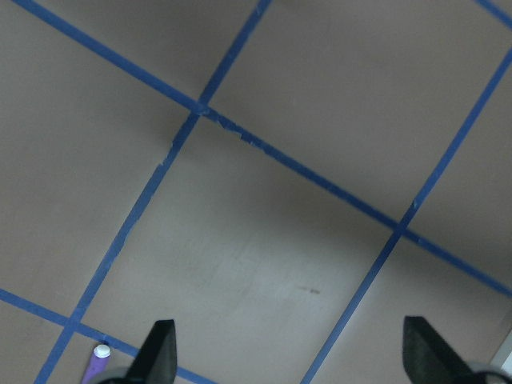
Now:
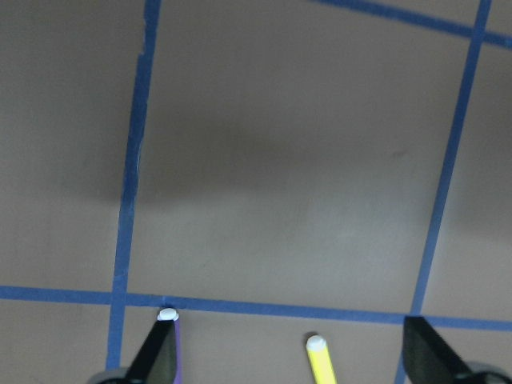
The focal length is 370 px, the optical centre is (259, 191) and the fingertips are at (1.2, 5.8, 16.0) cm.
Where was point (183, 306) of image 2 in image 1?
[116, 347]
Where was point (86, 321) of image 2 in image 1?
[40, 332]
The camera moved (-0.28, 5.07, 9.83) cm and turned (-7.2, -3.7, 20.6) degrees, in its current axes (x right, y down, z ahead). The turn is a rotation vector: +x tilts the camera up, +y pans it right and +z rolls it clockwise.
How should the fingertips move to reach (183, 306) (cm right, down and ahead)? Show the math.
In image 1: (116, 347)
Lens distortion: small, but the shift is too small to rely on once the turn is undone
Depth ~ 27.1 cm
Right of the camera = (x - centre x) * depth / focal length = (183 - 259) * 27.1 / 370 = -5.6 cm
Down from the camera = (y - centre y) * depth / focal length = (306 - 191) * 27.1 / 370 = 8.4 cm
From the fingertips = (right, down, depth) - fingertips = (-5.6, 8.4, 27.1) - (1.2, 5.8, 16.0) = (-6.8, 2.6, 11.1) cm
Between the fingers? no
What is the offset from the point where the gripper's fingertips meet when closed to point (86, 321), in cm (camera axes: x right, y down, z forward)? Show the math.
In image 1: (40, 332)
Lens distortion: small
Corrected for the turn = (40, 332) rotated by (7.2, 3.7, -20.6) degrees = (130, 336)
Disparity in x = 130 - 86 = 44 px
Pixels from centre = 130 - 259 = -129 px
Depth = (focal length * move right - pixels from centre * move ahead) / disparity = (370 * (-0.28) - (-129) * 9.83) / 44 = (-103.6 - (-1268.07)) / 44 = 1164.47 / 44 = 26.5 cm
Right of the camera = (x - centre x) * depth / focal length = (86 - 259) * 26.5 / 370 = -12.4 cm
Down from the camera = (y - centre y) * depth / focal length = (321 - 191) * 26.5 / 370 = 9.3 cm
From the fingertips = (right, down, depth) - fingertips = (-12.4, 9.3, 26.5) - (1.2, 5.8, 16.0) = (-13.6, 3.5, 10.5) cm
Between the fingers? no
